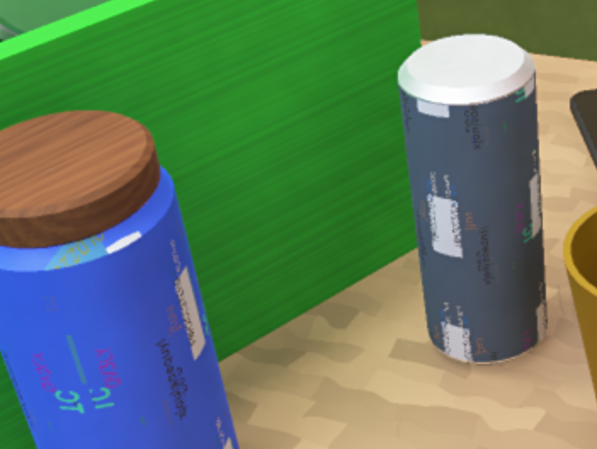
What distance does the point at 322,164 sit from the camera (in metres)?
0.541

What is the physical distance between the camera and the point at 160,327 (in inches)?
16.33

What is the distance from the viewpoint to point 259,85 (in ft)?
1.654

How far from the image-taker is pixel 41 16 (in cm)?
51.0

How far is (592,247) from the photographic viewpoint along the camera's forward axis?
47.1 centimetres

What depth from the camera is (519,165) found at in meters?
0.465

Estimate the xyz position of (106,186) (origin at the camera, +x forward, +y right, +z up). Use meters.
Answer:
(0.386, -0.059, 0.012)

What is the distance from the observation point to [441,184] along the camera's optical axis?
46.9 cm

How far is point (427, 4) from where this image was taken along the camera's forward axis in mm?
1831

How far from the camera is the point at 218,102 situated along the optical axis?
49.5 cm

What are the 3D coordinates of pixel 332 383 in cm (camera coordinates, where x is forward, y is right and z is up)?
(52.5, 1.5, -6.8)
